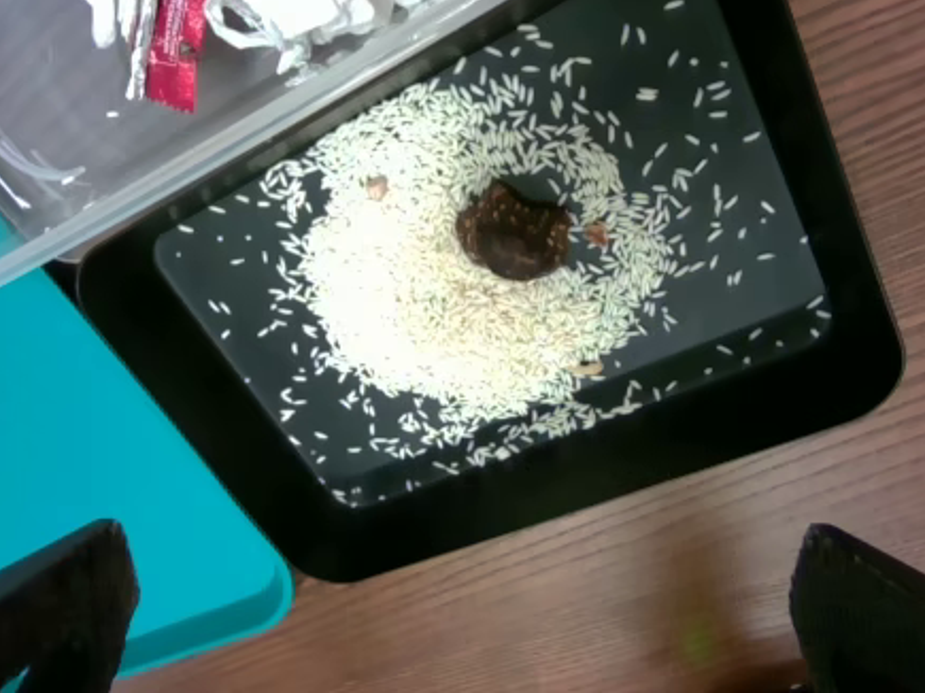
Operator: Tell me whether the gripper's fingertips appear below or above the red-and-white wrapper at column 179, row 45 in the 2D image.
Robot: Below.
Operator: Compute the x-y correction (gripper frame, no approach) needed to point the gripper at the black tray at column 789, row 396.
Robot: 13 centimeters to the right, then 8 centimeters down.
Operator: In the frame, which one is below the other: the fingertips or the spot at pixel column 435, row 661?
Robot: The spot at pixel column 435, row 661.
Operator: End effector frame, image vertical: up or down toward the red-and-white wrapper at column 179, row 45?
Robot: Up.
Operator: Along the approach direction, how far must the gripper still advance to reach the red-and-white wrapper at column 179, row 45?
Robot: 16 centimeters.
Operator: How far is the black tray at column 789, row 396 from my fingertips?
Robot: 23 centimeters.
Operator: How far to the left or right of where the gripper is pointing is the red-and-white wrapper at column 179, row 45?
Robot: 9 centimeters to the left.
